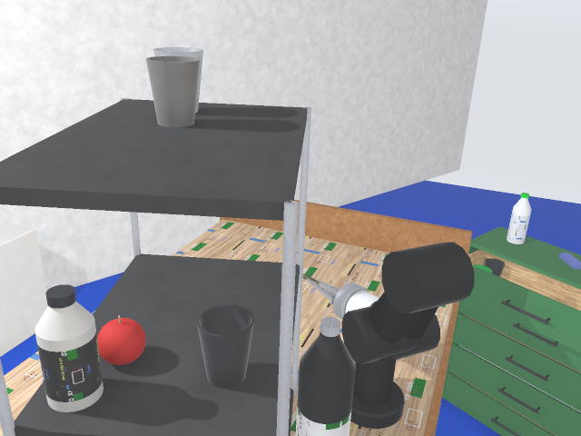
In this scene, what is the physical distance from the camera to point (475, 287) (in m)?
1.973

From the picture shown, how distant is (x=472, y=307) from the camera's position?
2172mm

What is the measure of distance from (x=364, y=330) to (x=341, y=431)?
0.184 meters

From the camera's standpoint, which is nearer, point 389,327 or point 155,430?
point 155,430

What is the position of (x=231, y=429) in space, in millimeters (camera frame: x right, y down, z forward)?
(-68, 240, 604)

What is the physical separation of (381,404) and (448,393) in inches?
59.22

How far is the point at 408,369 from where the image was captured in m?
1.190

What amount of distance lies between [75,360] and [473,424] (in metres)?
2.093

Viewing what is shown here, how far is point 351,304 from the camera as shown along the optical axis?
1.111 m

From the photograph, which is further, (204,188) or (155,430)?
(155,430)

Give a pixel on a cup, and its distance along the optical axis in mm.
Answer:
(225, 349), 633 mm

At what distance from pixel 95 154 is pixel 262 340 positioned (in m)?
0.349

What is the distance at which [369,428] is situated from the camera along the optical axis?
1.018 m

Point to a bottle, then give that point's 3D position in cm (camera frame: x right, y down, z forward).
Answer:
(325,384), at (5.2, 24.8, 79.0)

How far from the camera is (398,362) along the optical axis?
1.210 meters

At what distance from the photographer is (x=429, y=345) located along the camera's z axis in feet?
3.374

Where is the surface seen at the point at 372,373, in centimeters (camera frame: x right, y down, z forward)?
(15.5, 29.4, 100.3)

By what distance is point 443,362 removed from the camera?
1801mm

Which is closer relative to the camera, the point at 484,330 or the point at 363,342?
the point at 363,342
